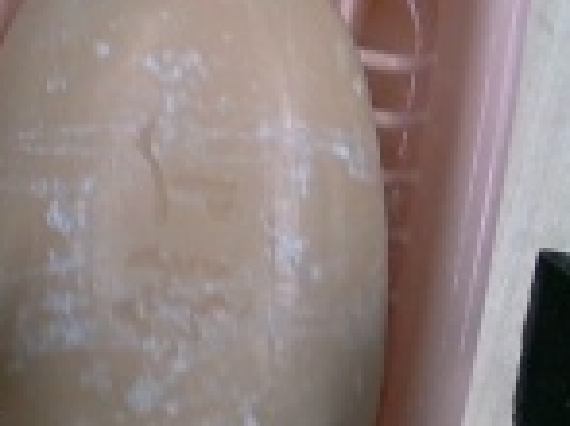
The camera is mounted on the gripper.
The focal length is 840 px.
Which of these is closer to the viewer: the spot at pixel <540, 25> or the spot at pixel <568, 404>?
the spot at pixel <568, 404>
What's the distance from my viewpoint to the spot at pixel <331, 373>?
4.3 inches
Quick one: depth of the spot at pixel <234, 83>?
4.4 inches
